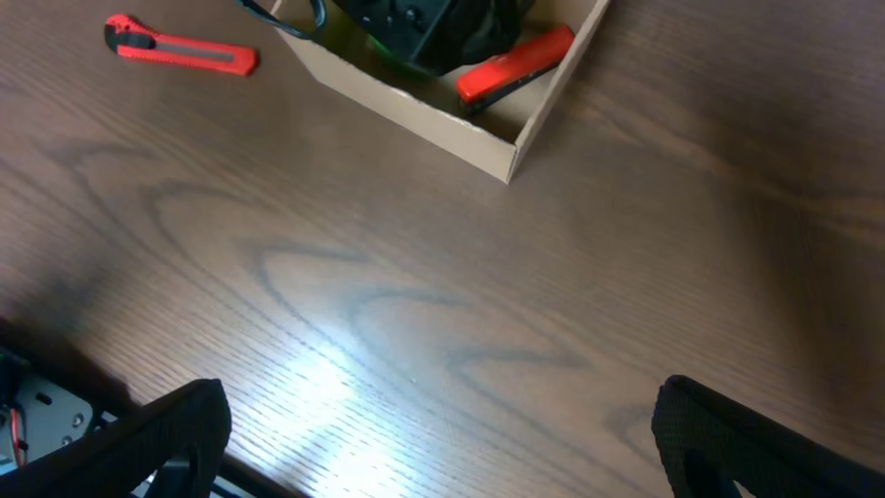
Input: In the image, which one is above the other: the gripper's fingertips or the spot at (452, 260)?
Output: the spot at (452, 260)
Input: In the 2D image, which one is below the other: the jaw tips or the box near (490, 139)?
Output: the jaw tips
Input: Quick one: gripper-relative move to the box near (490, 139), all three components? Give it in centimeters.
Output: right by 3.0 cm, up by 1.7 cm, forward by 20.6 cm
